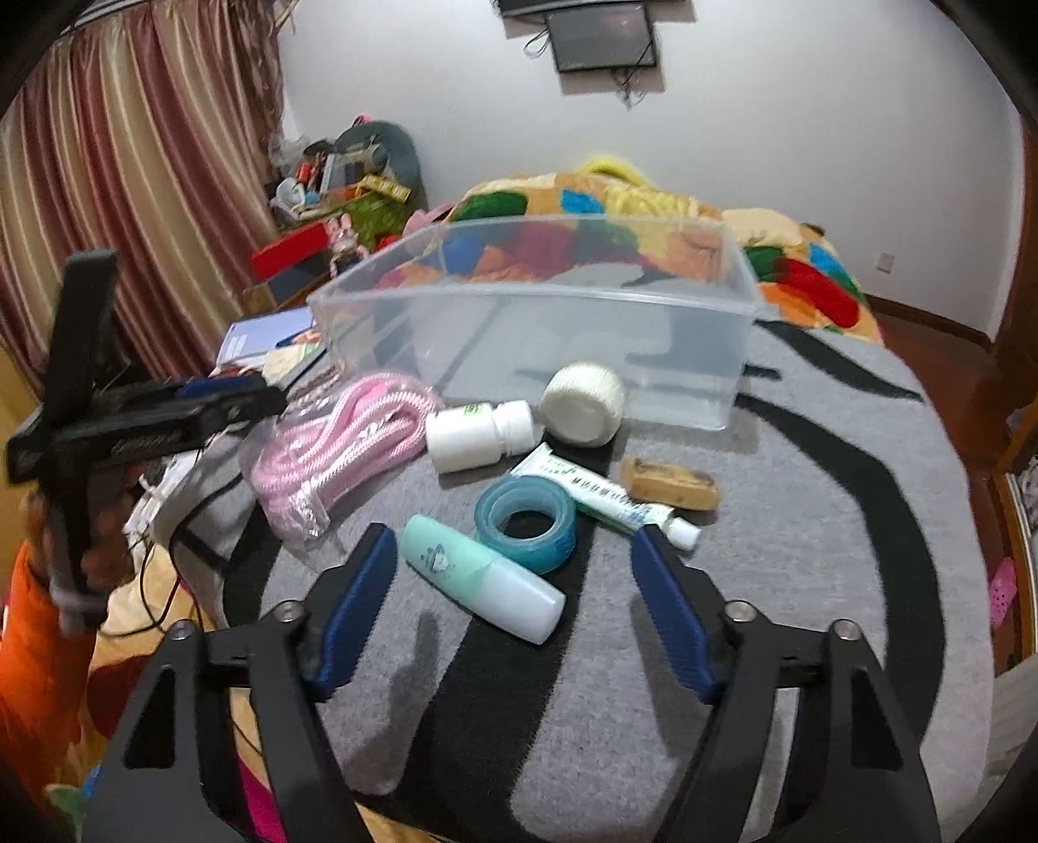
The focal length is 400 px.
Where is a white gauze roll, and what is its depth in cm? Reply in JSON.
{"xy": [583, 403], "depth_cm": 17.7}
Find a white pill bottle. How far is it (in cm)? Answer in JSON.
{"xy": [481, 432], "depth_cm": 18.2}
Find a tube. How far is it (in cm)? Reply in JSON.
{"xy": [603, 497], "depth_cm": 15.7}
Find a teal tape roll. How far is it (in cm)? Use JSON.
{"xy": [525, 519], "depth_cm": 16.9}
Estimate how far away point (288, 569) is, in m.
0.17
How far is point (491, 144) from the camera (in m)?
1.45
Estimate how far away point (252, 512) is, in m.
0.20
